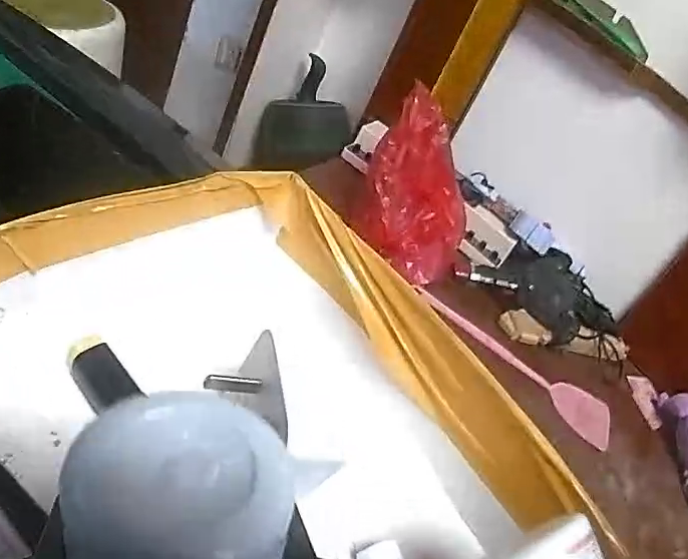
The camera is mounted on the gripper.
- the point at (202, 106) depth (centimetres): 166.3
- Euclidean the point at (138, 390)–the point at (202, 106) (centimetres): 160.6
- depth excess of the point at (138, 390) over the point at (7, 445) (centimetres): 2.9
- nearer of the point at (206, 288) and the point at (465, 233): point at (206, 288)
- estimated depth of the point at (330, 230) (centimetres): 23.2
